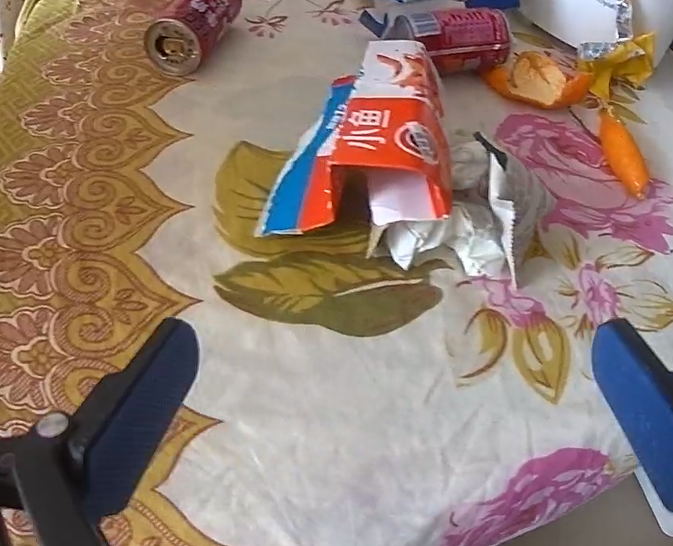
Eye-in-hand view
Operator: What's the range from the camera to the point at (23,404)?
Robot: About 17.9 centimeters
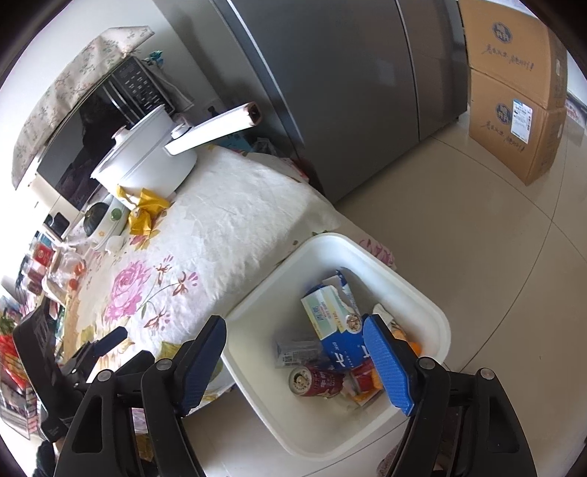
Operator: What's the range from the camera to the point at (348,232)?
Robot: About 31.3 centimeters
